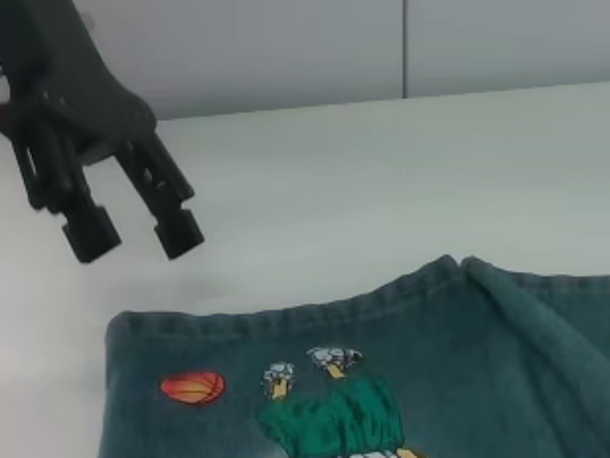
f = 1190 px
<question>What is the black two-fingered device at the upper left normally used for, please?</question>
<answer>Gripping and picking up objects</answer>
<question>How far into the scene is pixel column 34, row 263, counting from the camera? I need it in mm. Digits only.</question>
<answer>658</answer>
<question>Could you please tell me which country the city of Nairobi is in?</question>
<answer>Nairobi is in Kenya.</answer>
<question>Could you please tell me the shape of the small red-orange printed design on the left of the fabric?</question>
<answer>Oval, like a squashed ball</answer>
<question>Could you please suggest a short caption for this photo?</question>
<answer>Gripper above a printed teal cloth</answer>
